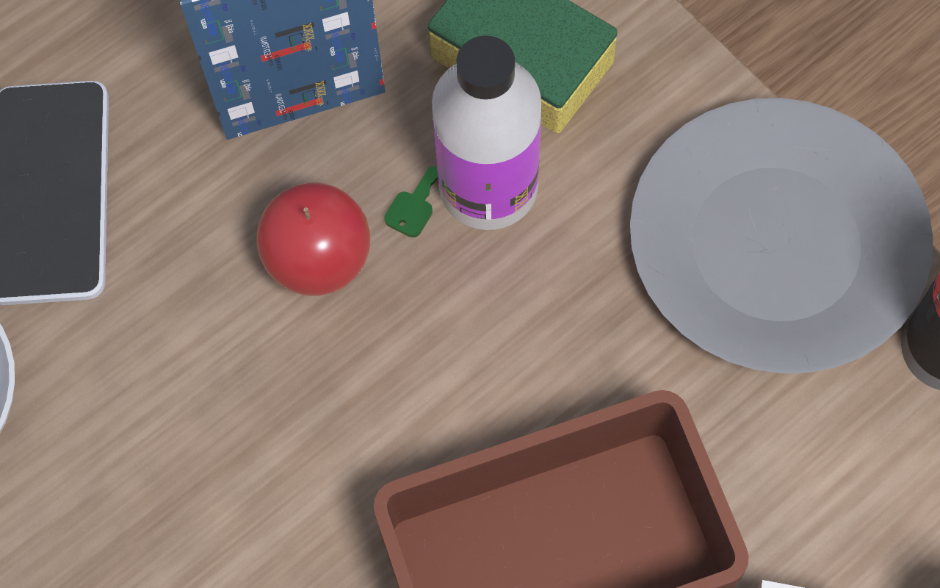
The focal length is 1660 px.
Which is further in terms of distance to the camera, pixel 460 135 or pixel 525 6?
pixel 525 6

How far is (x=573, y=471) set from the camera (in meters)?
0.911

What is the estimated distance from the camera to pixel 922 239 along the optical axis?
37.01 inches

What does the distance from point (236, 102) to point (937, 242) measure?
0.965 metres

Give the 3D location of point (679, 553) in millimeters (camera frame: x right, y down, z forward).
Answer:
(113, 139, 893)

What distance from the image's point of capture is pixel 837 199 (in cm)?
96.7

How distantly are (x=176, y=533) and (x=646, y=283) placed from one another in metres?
0.294

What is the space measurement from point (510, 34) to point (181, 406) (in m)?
0.287

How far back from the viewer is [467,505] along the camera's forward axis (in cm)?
90.5

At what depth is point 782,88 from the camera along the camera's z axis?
1772 mm

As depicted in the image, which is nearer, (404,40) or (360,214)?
(360,214)

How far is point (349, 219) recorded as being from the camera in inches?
36.08

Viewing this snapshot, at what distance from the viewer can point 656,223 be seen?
952 mm

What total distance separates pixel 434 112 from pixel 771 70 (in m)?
0.970

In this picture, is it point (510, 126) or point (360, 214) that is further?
point (360, 214)

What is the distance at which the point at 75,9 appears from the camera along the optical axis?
3.382 feet

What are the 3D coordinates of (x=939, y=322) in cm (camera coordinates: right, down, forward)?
(24.5, 1.5, 86.5)
